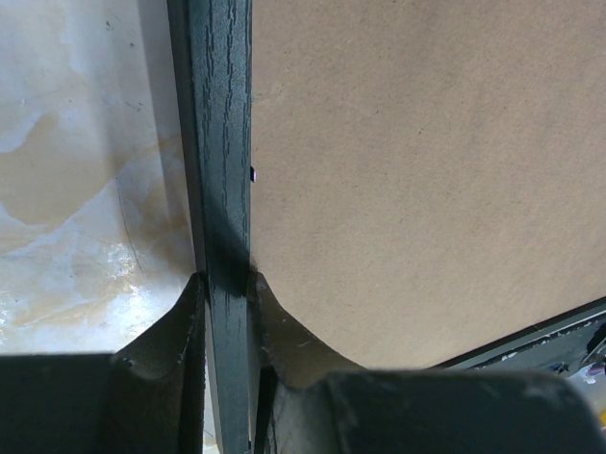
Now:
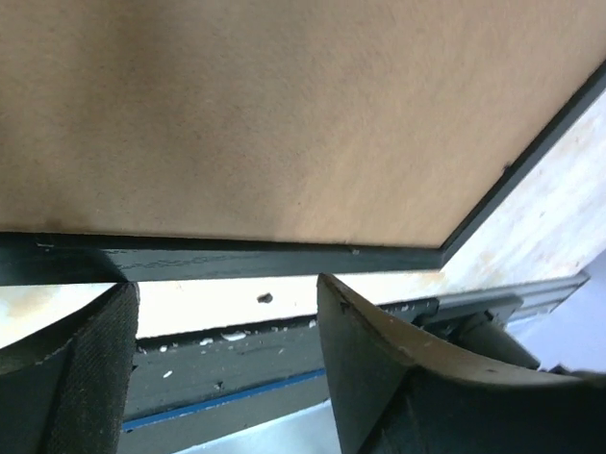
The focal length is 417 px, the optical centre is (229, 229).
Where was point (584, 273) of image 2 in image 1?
out of view
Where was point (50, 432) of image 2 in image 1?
on the gripper
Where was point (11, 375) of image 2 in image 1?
on the gripper
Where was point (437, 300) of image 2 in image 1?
out of view
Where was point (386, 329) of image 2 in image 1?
on the gripper
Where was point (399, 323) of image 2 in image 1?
on the gripper
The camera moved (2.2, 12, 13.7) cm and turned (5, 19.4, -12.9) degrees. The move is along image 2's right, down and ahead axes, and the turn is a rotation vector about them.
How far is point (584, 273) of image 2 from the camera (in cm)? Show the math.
Same point in image 1: out of view, so can't triangulate
Estimated depth ≈ 56.9 cm
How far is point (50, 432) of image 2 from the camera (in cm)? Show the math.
Same point in image 1: it moves with the camera, so can't triangulate
Estimated depth ≈ 7.3 cm
